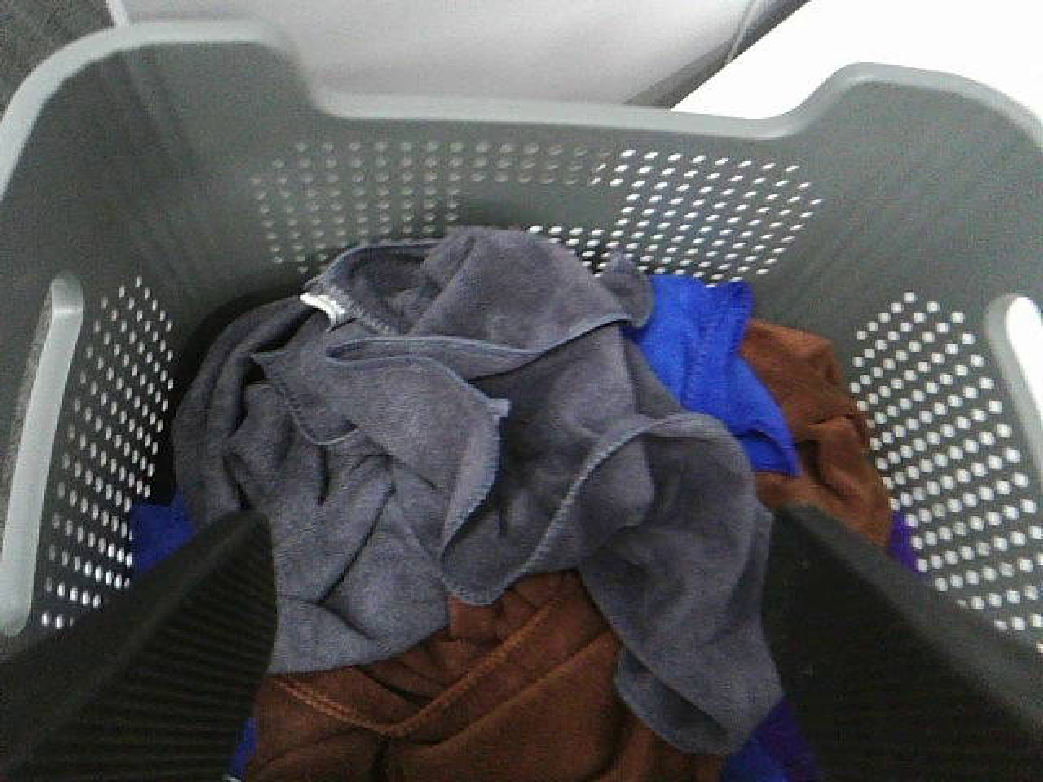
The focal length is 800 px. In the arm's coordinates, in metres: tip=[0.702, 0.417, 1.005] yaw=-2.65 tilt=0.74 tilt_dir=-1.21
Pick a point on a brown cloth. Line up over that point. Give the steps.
Brown cloth: at (491, 686)
Going straight down, the gripper lands at: (442, 626)
Error right in the picture ≈ 0.018 m
Error up in the picture ≈ -0.021 m
Picture right, in the arm's axes = (cos(yaw), sin(yaw)) = (cos(-2.65), sin(-2.65)) = (-0.882, -0.472)
Picture up, in the arm's axes = (-sin(yaw), cos(yaw)) = (0.472, -0.882)
Move = error right × picture right + error up × picture up = 0.018 × (-0.882, -0.472) + (-0.021) × (0.472, -0.882) = (-0.026, 0.010) m
Target = tip + move = (0.702, 0.417) + (-0.026, 0.010) = (0.676, 0.427) m
Length of the move = √((-0.026)² + 0.010²) = 0.028 m
Lined up to begin with (within 0.02 m)? 0.028 ≥ 0.02, so no
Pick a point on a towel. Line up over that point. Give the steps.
Towel: at (491, 473)
Going straight down, the gripper lands at: (442, 626)
Error right in the picture ≈ 0.012 m
Error up in the picture ≈ 0.047 m
Picture right, in the arm's axes = (cos(yaw), sin(yaw)) = (cos(-2.65), sin(-2.65)) = (-0.882, -0.472)
Picture up, in the arm's axes = (-sin(yaw), cos(yaw)) = (0.472, -0.882)
Move = error right × picture right + error up × picture up = 0.012 × (-0.882, -0.472) + 0.047 × (0.472, -0.882) = (0.012, -0.047) m
Target = tip + move = (0.702, 0.417) + (0.012, -0.047) = (0.714, 0.370) m
Length of the move = √(0.012² + (-0.047)²) = 0.049 m
Lined up to begin with (within 0.02 m)? 0.049 ≥ 0.02, so no
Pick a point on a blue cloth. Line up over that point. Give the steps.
Blue cloth: at (701, 349)
Going straight down, the gripper lands at: (442, 626)
Error right in the picture ≈ 0.117 m
Error up in the picture ≈ 0.126 m
Picture right, in the arm's axes = (cos(yaw), sin(yaw)) = (cos(-2.65), sin(-2.65)) = (-0.882, -0.472)
Picture up, in the arm's axes = (-sin(yaw), cos(yaw)) = (0.472, -0.882)
Move = error right × picture right + error up × picture up = 0.117 × (-0.882, -0.472) + 0.126 × (0.472, -0.882) = (-0.044, -0.166) m
Target = tip + move = (0.702, 0.417) + (-0.044, -0.166) = (0.658, 0.251) m
Length of the move = √((-0.044)² + (-0.166)²) = 0.172 m
Lined up to begin with (within 0.02 m)? 0.172 ≥ 0.02, so no
